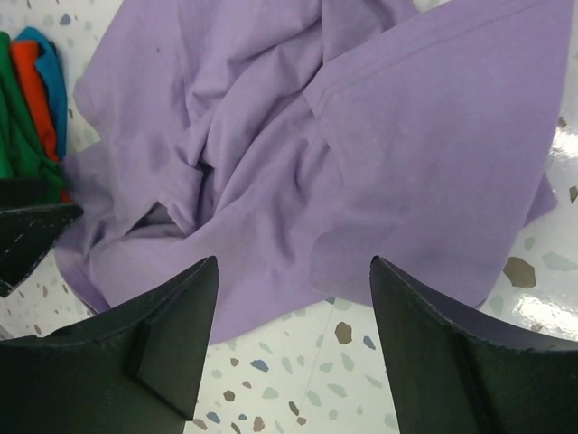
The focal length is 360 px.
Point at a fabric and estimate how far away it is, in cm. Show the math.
Location: (24, 51)
Edges: (23, 41), (43, 148)
Size in the image = sqrt((43 - 23)^2 + (148 - 41)^2) = 109 px
Actual size ≈ 10.7 cm
Distance from the camera = focal length * actual size / size in the image = 360 * 10.7 / 109 = 35.3 cm
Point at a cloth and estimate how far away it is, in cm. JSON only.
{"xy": [293, 140], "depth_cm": 26.3}
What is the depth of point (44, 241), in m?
0.284
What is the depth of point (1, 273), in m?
0.264
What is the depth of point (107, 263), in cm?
35.3
